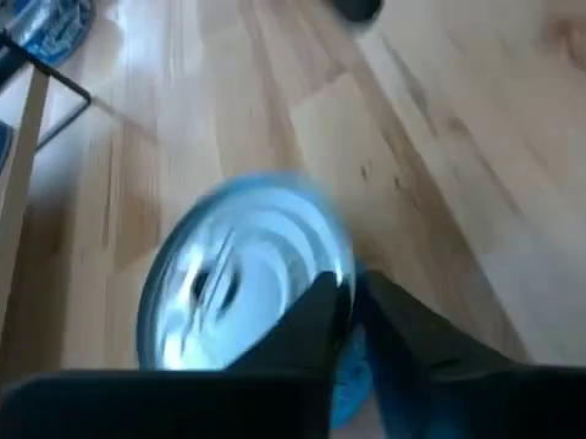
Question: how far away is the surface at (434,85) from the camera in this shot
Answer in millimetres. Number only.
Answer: 137

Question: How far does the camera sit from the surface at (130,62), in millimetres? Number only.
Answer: 270

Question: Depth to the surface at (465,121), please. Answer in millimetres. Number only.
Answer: 126

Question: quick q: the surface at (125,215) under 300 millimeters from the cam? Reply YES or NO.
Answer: YES.

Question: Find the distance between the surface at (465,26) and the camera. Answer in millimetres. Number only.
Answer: 138

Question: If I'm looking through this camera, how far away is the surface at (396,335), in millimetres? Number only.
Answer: 72

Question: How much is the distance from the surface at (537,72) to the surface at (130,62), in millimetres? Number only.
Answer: 246

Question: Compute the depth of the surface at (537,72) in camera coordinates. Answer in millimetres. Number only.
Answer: 118

